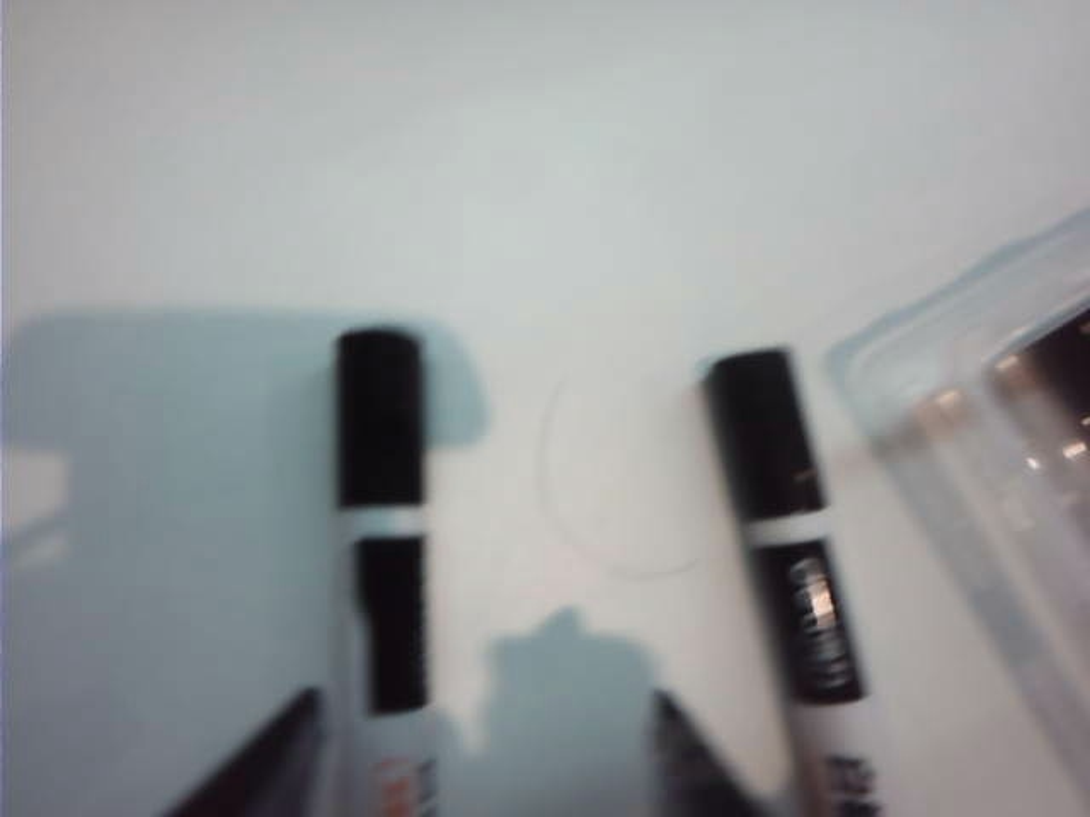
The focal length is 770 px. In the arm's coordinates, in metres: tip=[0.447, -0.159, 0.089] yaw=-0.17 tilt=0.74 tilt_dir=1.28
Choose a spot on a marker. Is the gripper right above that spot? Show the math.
Marker: at (767, 451)
Going straight down, the gripper lands at: (478, 680)
Gap right in the picture: about 0.050 m
Gap up in the picture: about 0.041 m
Picture right, in the arm's axes = (cos(yaw), sin(yaw)) = (cos(-0.17), sin(-0.17)) = (0.986, -0.169)
Picture up, in the arm's axes = (-sin(yaw), cos(yaw)) = (0.169, 0.986)
Move = gap right * picture right + gap up * picture up = 0.050 * (0.986, -0.169) + 0.041 * (0.169, 0.986) = (0.056, 0.032) m
Target = tip + move = (0.447, -0.159) + (0.056, 0.032) = (0.503, -0.127) m
Distance to move = sqrt(0.056^2 + 0.032^2) = 0.064 m
Lined up (within 0.02 m)? 0.064 >= 0.02, so no
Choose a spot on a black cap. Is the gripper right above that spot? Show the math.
Black cap: at (751, 387)
Going straight down, the gripper lands at: (478, 680)
Gap right in the picture: about 0.047 m
Gap up in the picture: about 0.053 m
Picture right, in the arm's axes = (cos(yaw), sin(yaw)) = (cos(-0.17), sin(-0.17)) = (0.986, -0.169)
Picture up, in the arm's axes = (-sin(yaw), cos(yaw)) = (0.169, 0.986)
Move = gap right * picture right + gap up * picture up = 0.047 * (0.986, -0.169) + 0.053 * (0.169, 0.986) = (0.055, 0.044) m
Target = tip + move = (0.447, -0.159) + (0.055, 0.044) = (0.502, -0.115) m
Distance to move = sqrt(0.055^2 + 0.044^2) = 0.070 m
Lined up (within 0.02 m)? 0.070 >= 0.02, so no
